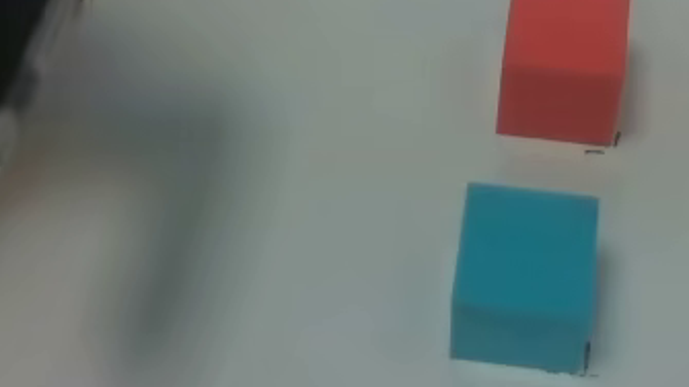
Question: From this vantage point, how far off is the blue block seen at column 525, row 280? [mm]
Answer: Roughly 367 millimetres.

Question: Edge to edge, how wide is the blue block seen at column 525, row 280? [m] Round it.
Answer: Best guess: 0.04 metres.

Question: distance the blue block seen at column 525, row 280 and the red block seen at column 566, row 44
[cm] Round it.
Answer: Best guess: 9 centimetres.

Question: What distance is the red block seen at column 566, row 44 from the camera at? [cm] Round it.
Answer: The depth is 41 centimetres.

